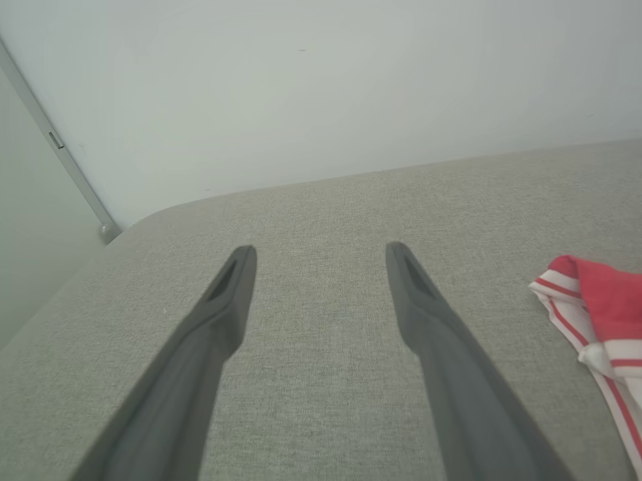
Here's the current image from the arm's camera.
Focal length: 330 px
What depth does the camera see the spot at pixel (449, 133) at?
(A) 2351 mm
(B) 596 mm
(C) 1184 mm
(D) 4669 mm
(B) 596 mm

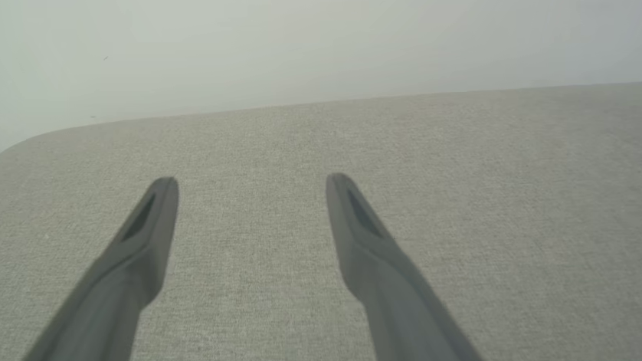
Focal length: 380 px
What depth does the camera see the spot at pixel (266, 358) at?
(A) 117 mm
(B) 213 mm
(B) 213 mm

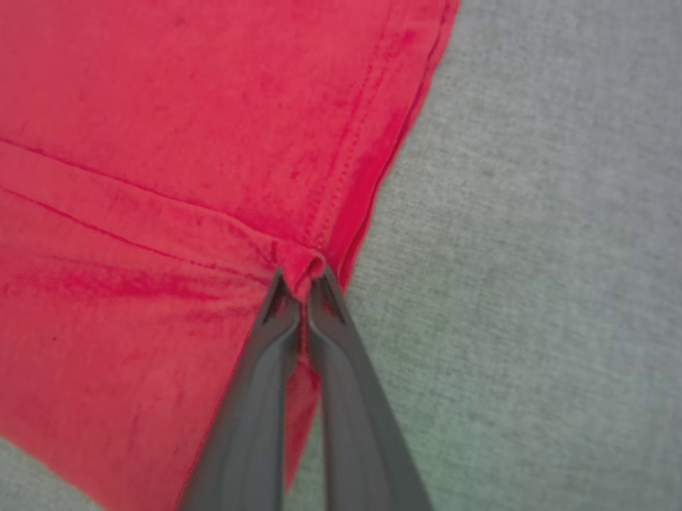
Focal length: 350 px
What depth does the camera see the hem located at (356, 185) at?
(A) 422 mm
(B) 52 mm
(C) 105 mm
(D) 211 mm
(C) 105 mm

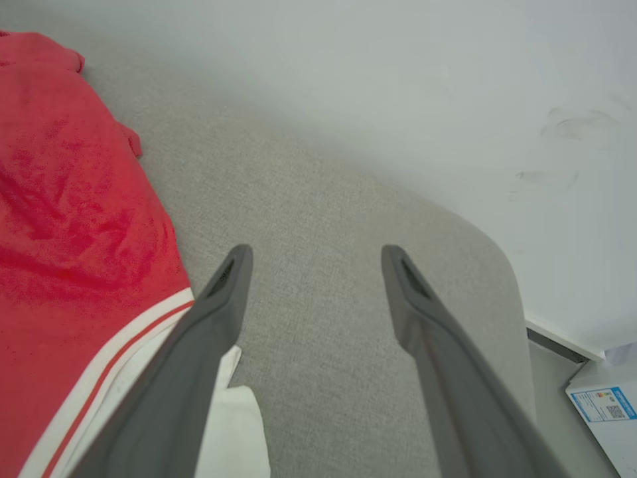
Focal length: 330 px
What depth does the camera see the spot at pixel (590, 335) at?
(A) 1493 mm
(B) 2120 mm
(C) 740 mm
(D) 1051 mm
(C) 740 mm

